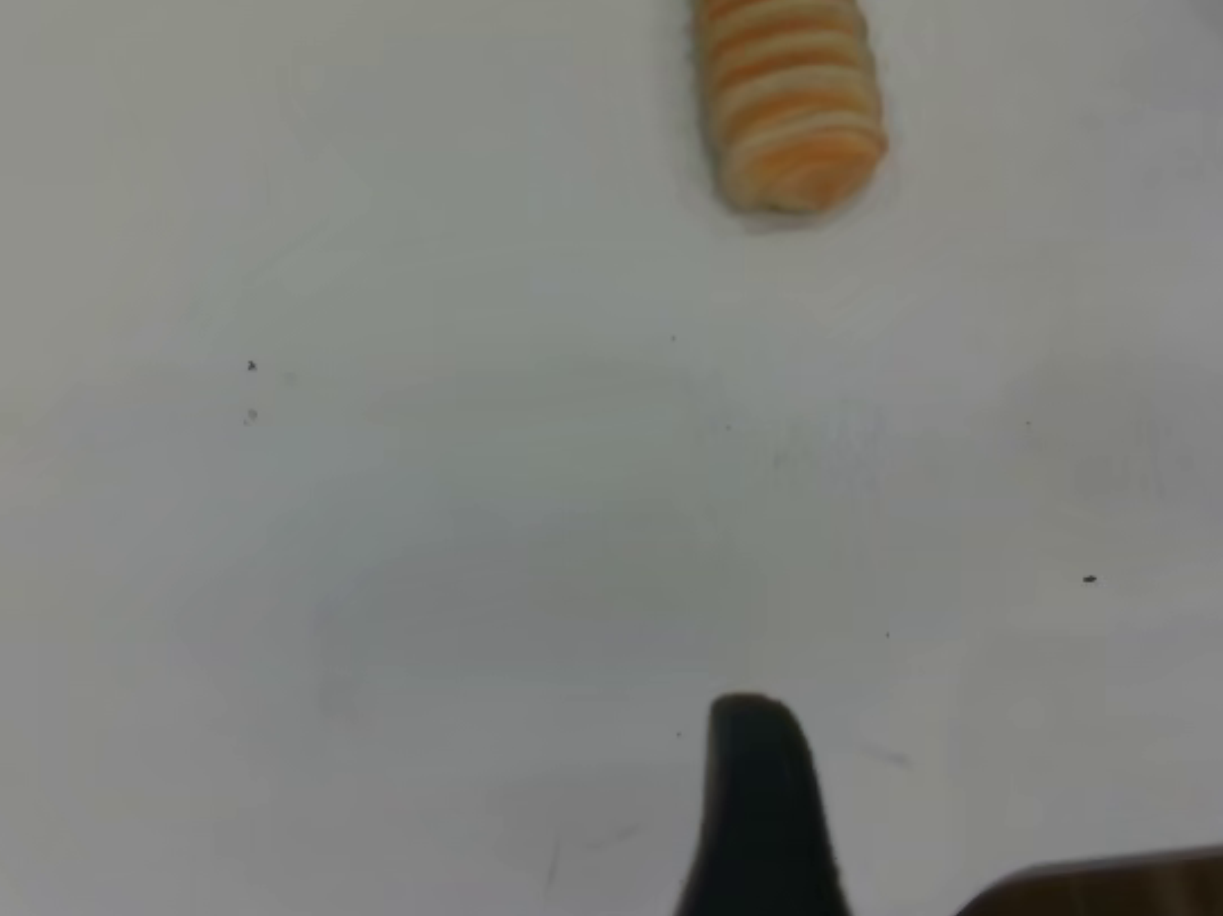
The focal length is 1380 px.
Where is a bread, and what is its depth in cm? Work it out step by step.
Position in the image: (786, 62)
Edge pixels: (695, 74), (874, 56)
Apparent size = sqrt((874 - 695)^2 + (74 - 56)^2) = 180 px
Physical size ≈ 6.9 cm
Distance from the camera = focal length * physical size / apparent size = 1380 * 6.9 / 180 = 52.9 cm
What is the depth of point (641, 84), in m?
0.557
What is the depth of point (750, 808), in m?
0.105
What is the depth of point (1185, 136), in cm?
53.3
